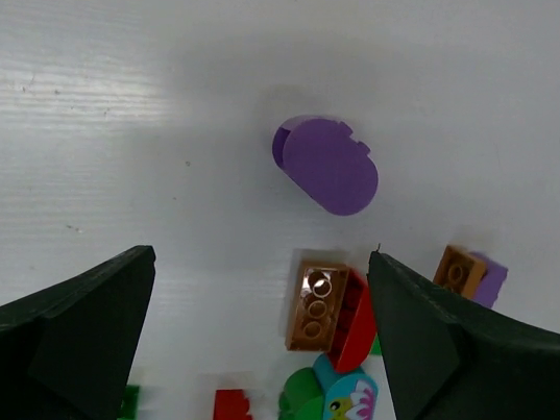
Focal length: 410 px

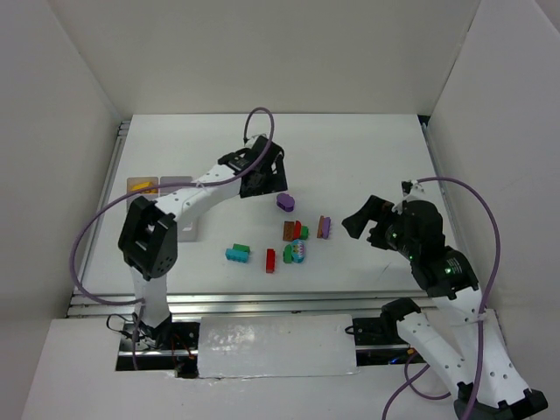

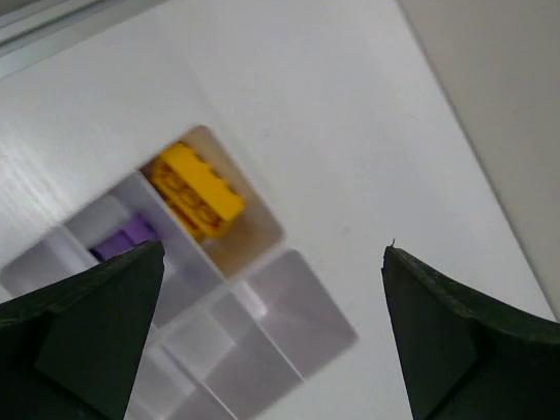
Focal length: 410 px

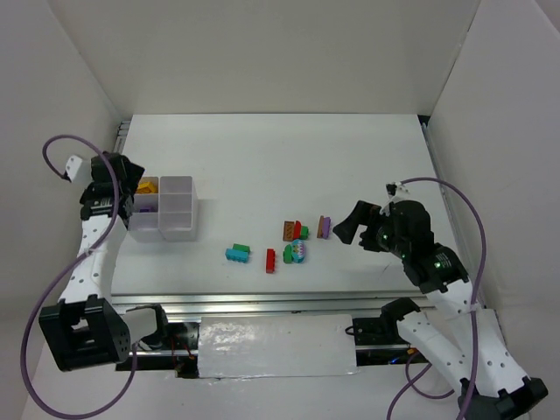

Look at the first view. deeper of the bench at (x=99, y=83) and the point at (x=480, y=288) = The point at (x=480, y=288).
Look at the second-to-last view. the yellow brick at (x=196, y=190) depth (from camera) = 0.267 m.
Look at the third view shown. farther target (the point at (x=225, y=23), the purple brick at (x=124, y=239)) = The point at (x=225, y=23).
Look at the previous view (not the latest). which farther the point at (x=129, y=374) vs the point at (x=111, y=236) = The point at (x=111, y=236).
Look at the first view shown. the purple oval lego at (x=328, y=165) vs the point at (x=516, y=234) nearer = The purple oval lego at (x=328, y=165).
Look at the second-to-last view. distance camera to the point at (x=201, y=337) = 0.371 m.
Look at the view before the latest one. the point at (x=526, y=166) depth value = 0.552 m.
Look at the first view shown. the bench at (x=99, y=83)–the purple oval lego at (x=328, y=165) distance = 0.132 m.
